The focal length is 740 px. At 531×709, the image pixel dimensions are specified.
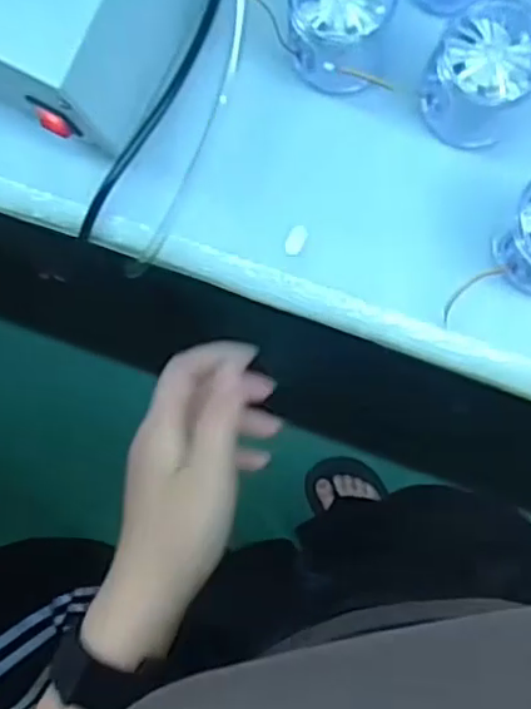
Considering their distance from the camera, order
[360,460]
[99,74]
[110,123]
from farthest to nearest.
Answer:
[360,460] > [110,123] > [99,74]

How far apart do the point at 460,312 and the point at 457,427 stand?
727 mm

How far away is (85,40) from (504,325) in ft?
0.891

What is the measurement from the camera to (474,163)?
1.477 ft

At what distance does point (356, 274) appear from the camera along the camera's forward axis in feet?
1.467

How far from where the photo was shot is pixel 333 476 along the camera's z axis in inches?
44.62

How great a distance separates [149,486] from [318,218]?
21.4 centimetres

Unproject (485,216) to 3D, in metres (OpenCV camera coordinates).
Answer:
(0.130, -0.081, 0.452)

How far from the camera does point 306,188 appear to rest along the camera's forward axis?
44.8 centimetres

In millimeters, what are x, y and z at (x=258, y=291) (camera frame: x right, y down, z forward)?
(-4, -37, 450)

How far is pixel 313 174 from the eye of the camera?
447 millimetres

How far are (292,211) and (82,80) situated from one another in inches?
5.40

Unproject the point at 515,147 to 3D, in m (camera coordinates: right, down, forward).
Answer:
(0.145, -0.119, 0.447)

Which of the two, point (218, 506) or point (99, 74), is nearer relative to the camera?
point (218, 506)

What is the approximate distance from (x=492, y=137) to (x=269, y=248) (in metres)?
0.143

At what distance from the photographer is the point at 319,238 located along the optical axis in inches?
17.62

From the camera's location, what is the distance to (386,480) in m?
1.123

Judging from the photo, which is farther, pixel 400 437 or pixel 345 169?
pixel 400 437

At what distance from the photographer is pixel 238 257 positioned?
45.1 cm

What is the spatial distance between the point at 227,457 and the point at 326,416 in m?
0.850

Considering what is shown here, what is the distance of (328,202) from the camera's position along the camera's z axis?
1.468ft

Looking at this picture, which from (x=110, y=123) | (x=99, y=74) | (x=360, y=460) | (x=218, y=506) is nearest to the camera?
(x=218, y=506)

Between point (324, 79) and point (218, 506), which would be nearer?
point (218, 506)
